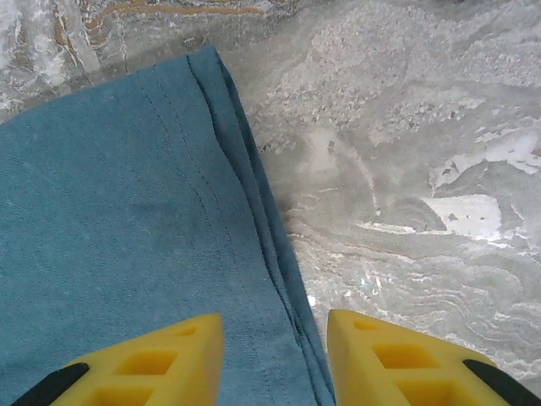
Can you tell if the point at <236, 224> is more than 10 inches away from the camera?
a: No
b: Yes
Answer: a
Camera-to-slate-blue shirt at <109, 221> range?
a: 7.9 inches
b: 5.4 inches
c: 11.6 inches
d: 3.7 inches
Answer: b
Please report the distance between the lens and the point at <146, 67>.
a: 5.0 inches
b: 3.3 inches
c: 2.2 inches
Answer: a
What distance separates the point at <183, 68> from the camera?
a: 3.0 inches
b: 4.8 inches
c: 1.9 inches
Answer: b
